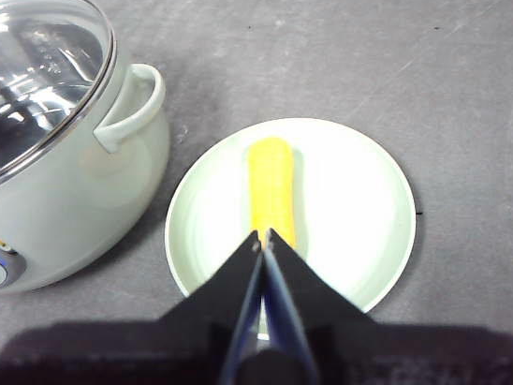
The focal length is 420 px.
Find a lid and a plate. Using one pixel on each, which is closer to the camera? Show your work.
Lid: pixel (36, 47), depth ≈ 41.6 cm
Plate: pixel (353, 197), depth ≈ 36.1 cm
Compare the depths: 36.1 < 41.6
Closer: plate
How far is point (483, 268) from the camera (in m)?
0.311
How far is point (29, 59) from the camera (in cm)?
42.1
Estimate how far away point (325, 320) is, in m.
0.080
